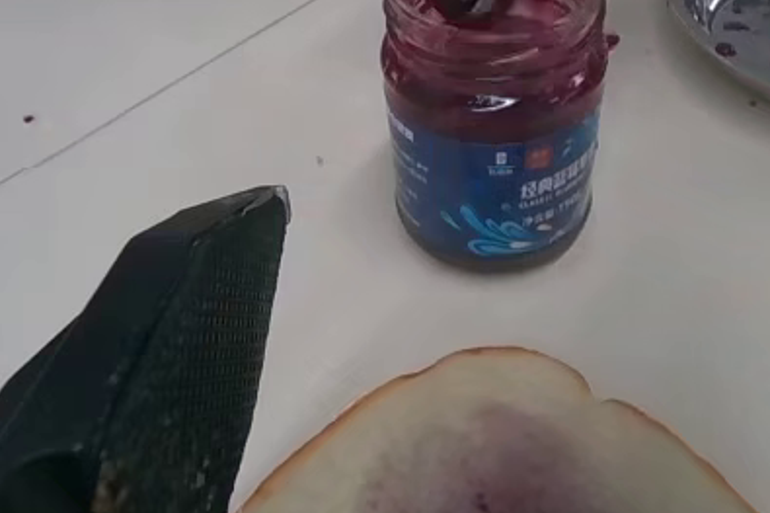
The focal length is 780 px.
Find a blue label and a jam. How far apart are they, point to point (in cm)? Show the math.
Blue label: at (484, 199), depth ≈ 19.7 cm
Jam: at (494, 106), depth ≈ 17.9 cm
Difference across the image ≈ 2.3 cm
Depth difference = 19.7 − 17.9 = 1.8 cm
Straight-line distance = √(difference across the image² + depth difference²) = √(2.3² + 1.8²) = 2.9 cm
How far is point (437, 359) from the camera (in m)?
0.203
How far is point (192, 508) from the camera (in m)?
0.070
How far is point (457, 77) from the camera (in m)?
0.176
